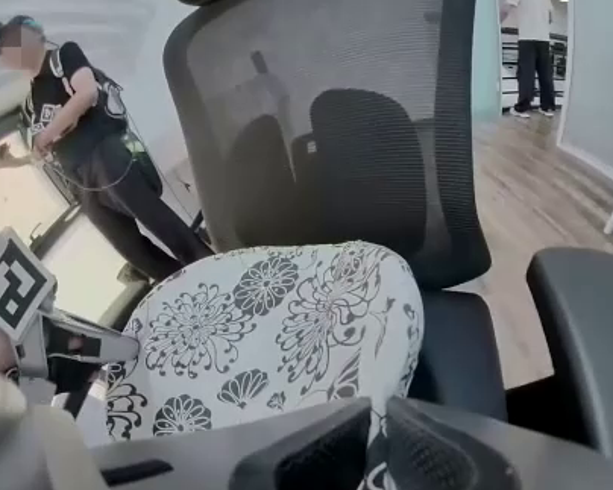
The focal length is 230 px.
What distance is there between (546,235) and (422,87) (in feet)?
3.327

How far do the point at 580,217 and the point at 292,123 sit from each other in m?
1.331

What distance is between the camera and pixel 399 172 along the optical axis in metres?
0.262

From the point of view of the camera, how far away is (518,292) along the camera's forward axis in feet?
1.890

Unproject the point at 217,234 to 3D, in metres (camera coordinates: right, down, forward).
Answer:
(-0.164, -0.021, 0.438)

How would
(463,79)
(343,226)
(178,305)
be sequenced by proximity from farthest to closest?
(343,226) → (178,305) → (463,79)

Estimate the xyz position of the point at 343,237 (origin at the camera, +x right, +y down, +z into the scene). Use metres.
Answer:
(0.054, -0.012, 0.342)

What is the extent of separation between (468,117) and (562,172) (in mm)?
1560

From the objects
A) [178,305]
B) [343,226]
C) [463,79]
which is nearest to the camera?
[463,79]

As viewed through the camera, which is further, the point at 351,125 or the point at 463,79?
the point at 351,125

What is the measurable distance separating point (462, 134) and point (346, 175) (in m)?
0.150

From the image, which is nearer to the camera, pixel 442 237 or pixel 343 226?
pixel 442 237

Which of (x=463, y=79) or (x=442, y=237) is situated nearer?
(x=463, y=79)

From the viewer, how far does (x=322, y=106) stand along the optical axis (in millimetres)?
279

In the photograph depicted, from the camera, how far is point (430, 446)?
0.052m

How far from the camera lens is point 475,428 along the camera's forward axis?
0.047 meters

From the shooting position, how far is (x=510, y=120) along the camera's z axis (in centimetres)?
159.8

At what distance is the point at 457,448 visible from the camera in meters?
0.041

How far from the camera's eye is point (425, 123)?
22.7cm

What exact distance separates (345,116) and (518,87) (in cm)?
286.7

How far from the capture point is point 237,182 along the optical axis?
38.0cm

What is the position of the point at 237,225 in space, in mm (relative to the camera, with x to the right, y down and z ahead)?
(-120, -35, 413)

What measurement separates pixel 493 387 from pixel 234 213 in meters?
0.451
